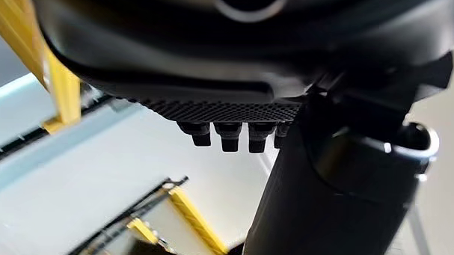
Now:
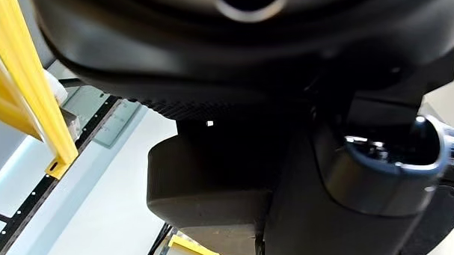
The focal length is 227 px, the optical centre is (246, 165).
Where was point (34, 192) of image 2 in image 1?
[23, 138]
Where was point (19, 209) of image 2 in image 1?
[2, 145]
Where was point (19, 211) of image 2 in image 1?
[0, 147]
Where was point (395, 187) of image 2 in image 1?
on the gripper
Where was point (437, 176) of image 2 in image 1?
on the gripper
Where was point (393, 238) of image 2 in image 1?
on the gripper
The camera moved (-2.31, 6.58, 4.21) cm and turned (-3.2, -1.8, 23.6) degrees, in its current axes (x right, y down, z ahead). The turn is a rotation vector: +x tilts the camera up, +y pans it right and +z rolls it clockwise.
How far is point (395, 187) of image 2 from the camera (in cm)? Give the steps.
Match in image 1: it moves with the camera, so can't triangulate
Estimated depth ~ 5.5 cm
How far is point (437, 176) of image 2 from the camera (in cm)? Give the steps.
Match in image 1: it moves with the camera, so can't triangulate
Estimated depth ~ 5.6 cm
